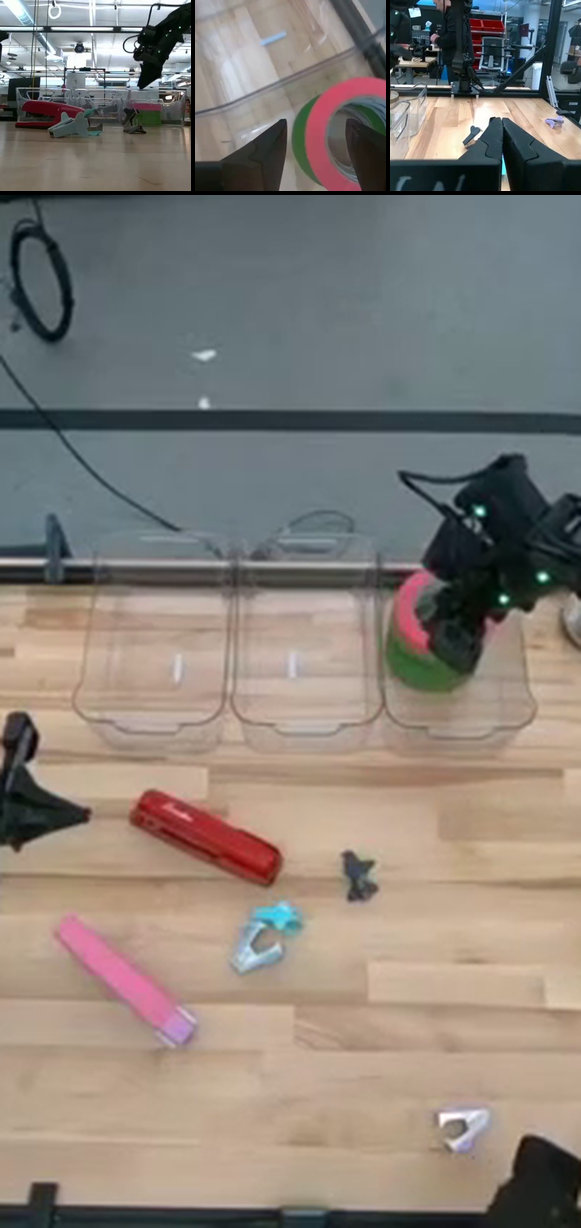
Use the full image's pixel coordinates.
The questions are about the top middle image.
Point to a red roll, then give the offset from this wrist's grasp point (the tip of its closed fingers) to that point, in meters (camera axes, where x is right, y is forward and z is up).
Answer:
[371,89], offset (0.065, 0.061, 0.026)

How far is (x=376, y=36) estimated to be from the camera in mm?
242

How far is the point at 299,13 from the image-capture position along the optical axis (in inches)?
11.03

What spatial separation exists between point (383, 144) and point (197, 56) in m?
0.293

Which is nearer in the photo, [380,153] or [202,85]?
[380,153]

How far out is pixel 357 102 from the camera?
0.201 meters

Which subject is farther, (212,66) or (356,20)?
(212,66)

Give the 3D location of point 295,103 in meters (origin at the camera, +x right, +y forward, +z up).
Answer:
(0.008, 0.250, -0.012)

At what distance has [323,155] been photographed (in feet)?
0.520

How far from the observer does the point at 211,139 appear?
25.0 cm

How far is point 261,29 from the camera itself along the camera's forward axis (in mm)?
281

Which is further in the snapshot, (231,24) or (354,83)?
(231,24)

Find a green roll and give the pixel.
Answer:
(299,132)

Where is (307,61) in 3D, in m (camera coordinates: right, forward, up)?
(0.027, 0.262, 0.052)

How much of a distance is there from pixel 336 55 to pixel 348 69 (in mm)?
29

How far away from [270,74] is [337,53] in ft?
0.352

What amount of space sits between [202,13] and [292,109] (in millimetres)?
224

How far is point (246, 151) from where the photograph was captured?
6.4cm

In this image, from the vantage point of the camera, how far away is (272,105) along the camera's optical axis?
25.2cm
